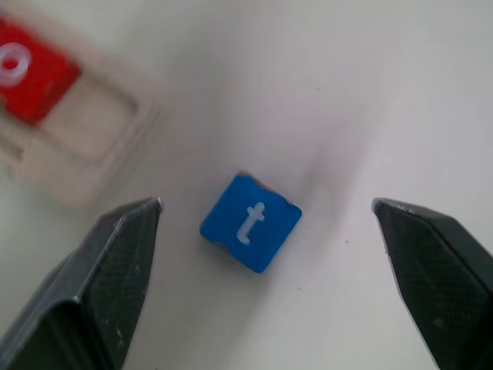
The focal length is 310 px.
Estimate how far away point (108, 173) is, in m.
0.127
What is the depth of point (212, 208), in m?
0.122
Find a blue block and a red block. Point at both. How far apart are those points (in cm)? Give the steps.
Blue block: at (252, 220), depth ≈ 12.1 cm
Red block: at (38, 75), depth ≈ 12.2 cm
Offset across the image ≈ 10.5 cm
Depth offset = 12.2 - 12.1 = 0.1 cm
Distance = √(offset across the image² + depth offset²) = √(10.5² + 0.1²) = 10.5 cm
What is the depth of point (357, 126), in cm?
13.9
